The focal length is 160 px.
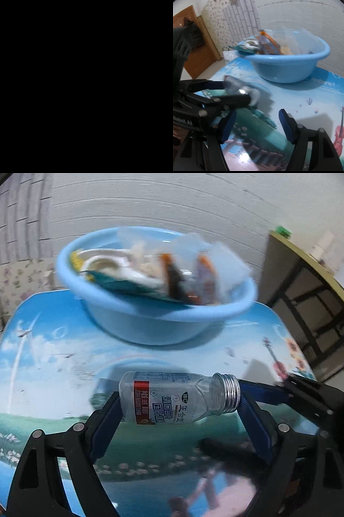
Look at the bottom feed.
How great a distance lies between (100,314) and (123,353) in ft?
0.178

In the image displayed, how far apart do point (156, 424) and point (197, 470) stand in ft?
0.255

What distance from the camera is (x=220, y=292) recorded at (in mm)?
175

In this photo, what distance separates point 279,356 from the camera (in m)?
0.258

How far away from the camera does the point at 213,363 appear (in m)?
0.209

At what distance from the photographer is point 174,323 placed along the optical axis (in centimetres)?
14.6

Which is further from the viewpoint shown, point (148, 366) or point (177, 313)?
point (148, 366)

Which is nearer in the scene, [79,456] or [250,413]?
[79,456]

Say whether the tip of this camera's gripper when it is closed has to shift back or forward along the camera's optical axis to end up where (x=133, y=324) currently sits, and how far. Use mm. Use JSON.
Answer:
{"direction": "forward", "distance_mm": 19}

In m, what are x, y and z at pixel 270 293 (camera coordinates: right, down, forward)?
(0.550, -0.293, 0.764)

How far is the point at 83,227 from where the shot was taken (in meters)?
0.416

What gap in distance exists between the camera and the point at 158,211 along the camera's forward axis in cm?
42.6

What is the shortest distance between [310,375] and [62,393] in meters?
0.428

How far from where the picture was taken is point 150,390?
9.3cm

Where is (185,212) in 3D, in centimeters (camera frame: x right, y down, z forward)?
(4.0, -47.3, 43.2)

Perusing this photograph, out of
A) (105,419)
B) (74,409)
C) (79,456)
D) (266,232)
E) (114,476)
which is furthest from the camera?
(266,232)

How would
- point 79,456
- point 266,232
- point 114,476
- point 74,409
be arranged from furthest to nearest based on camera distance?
point 266,232 > point 74,409 > point 114,476 > point 79,456

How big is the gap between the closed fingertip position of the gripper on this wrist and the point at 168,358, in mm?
72

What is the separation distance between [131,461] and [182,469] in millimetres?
49

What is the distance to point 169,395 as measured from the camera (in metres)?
0.095

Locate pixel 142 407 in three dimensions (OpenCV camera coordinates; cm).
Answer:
(-1.8, 3.7, 9.2)

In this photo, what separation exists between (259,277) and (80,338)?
2.653 feet

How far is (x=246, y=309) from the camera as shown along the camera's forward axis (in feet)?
0.453

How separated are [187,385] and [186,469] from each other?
0.096m

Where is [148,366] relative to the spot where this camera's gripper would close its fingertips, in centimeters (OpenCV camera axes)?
(-3.3, -1.4, 5.4)

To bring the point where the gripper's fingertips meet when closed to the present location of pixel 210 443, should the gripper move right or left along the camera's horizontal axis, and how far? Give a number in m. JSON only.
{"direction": "right", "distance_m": 0.033}

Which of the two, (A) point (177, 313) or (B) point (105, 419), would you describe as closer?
(B) point (105, 419)
